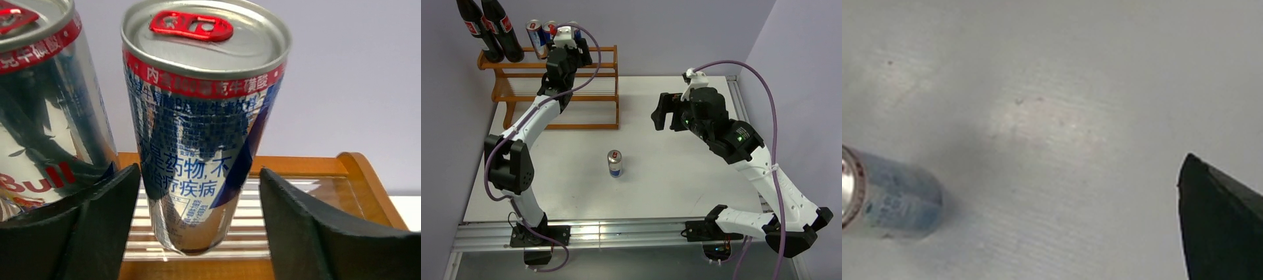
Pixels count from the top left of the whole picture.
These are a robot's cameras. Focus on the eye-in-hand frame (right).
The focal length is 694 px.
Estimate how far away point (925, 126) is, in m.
0.519
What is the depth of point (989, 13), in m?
0.524
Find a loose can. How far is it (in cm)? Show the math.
Position in the image: (863, 194)
Endpoints: (863, 232), (865, 153)
Size in the image = sqrt((865 - 863)^2 + (232 - 153)^2) = 79 px
Actual size ≈ 4.6 cm
Depth = focal length * actual size / size in the image = 694 * 4.6 / 79 = 40.4 cm
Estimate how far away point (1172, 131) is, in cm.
46.8
